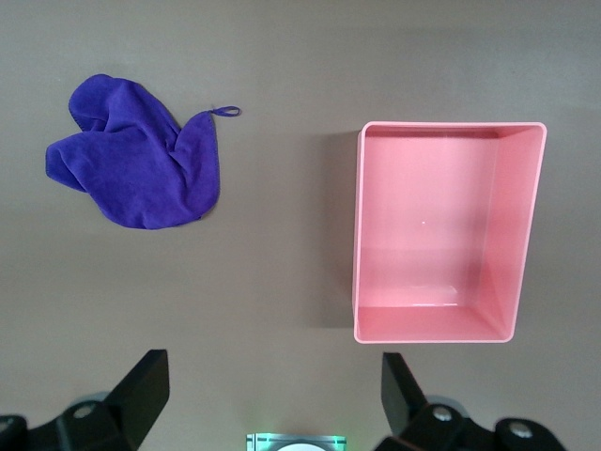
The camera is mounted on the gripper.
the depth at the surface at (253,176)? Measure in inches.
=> 22.9
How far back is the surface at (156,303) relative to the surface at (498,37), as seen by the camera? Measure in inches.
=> 4.3
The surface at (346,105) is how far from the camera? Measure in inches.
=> 21.8
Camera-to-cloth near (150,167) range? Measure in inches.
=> 22.7
